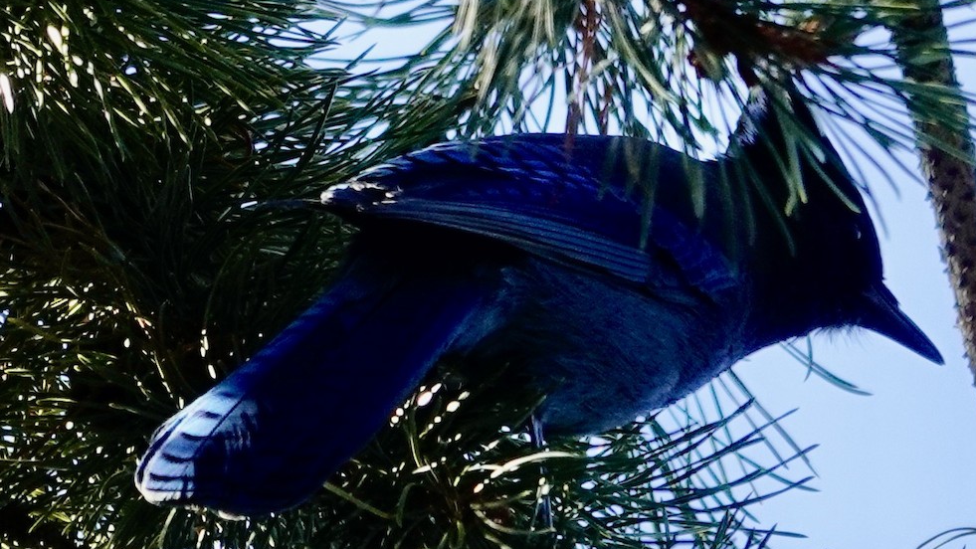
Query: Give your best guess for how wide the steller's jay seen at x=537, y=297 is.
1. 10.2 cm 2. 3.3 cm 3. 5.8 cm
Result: 1. 10.2 cm
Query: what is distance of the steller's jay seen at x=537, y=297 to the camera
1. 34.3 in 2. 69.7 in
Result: 1. 34.3 in
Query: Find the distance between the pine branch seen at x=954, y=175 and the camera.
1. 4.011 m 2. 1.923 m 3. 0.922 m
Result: 3. 0.922 m
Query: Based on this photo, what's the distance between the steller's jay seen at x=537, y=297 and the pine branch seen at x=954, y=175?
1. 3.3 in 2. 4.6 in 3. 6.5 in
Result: 3. 6.5 in
